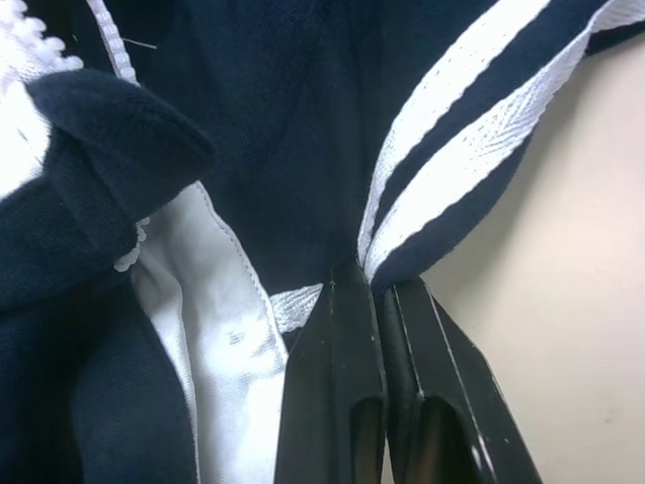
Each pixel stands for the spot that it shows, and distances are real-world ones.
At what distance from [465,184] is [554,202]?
3.8cm

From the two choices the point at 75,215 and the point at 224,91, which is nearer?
the point at 75,215

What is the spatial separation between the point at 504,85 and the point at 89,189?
0.251 feet

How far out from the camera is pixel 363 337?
0.065 m

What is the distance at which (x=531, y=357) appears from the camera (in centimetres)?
9.9

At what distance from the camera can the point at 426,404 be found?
59mm

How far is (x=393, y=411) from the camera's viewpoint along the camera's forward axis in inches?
2.52

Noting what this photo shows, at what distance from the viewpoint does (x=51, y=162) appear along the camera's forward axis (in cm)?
6.4

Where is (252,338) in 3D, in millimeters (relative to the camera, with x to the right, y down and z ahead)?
(-17, 24, 98)

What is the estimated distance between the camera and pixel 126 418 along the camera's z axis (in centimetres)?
8.5

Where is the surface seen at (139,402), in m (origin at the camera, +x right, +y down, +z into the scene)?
(-0.040, 0.035, 0.087)

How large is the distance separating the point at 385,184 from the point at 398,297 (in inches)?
0.99

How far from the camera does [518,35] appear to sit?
0.247 feet

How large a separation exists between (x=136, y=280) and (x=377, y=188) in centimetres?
6.2

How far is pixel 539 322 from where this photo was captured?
0.099 metres

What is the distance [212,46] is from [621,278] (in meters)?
0.115

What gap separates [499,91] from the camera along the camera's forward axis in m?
0.075

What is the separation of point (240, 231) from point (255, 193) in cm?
1.1

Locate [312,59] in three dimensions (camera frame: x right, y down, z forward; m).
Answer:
(-0.002, -0.042, 0.092)

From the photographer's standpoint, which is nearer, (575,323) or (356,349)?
(356,349)

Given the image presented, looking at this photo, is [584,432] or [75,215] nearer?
[75,215]
